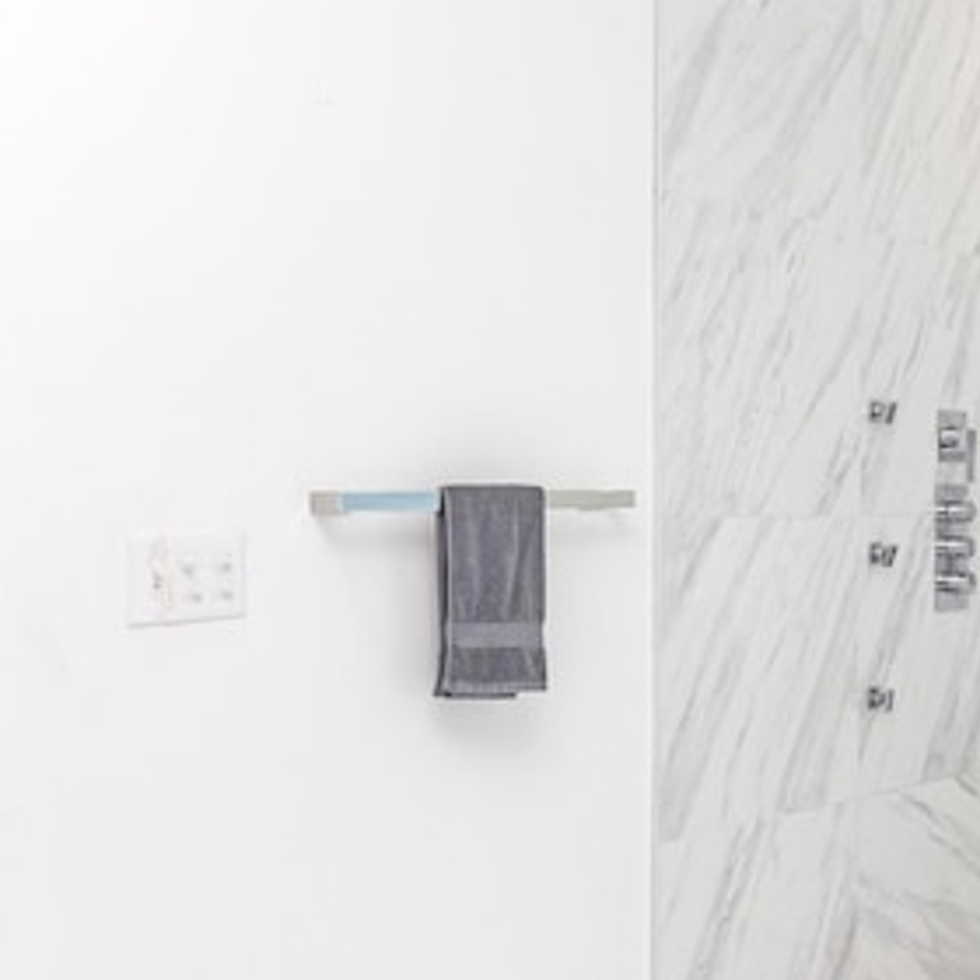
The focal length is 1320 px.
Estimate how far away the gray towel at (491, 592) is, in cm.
203.1
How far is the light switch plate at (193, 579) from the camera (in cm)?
180.8
